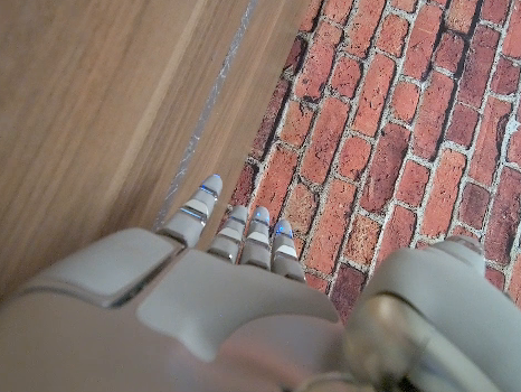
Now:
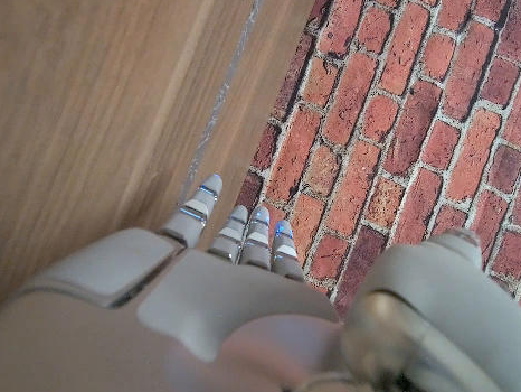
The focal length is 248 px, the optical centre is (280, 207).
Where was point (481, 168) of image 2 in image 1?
[451, 205]
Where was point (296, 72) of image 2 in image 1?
[274, 114]
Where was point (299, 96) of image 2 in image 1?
[276, 137]
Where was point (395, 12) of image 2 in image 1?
[364, 62]
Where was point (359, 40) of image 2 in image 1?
[332, 86]
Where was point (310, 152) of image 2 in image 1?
[288, 191]
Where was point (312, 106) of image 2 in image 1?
[289, 146]
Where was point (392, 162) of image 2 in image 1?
[368, 200]
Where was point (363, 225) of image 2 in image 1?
[343, 263]
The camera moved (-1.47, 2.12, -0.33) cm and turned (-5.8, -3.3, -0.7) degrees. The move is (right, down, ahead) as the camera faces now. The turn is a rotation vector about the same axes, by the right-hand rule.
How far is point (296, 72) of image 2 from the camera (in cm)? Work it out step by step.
Same point in image 1: (274, 114)
Lens distortion: small, but non-square pixels can throw off triangulation
Depth by eye ≈ 51.1 cm
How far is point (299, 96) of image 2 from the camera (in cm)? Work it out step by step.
Same point in image 1: (276, 137)
Lens distortion: small, but non-square pixels can throw off triangulation
Depth by eye ≈ 50.9 cm
